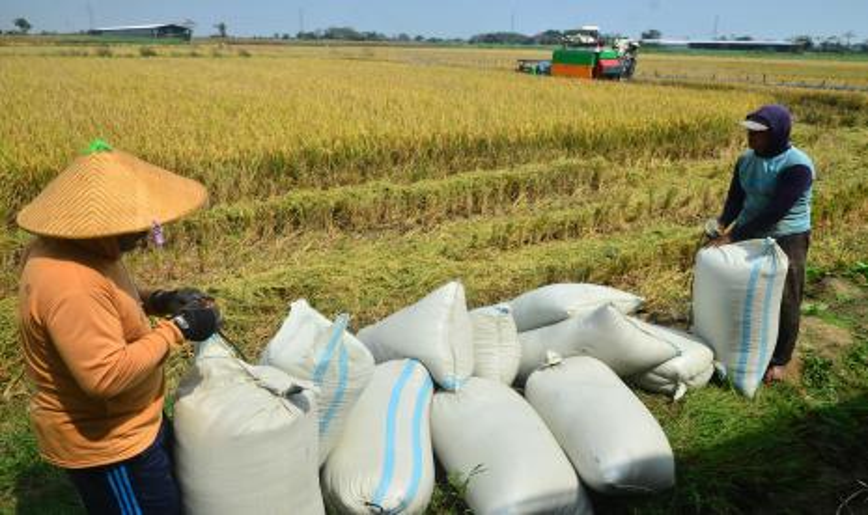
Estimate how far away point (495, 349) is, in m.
3.04
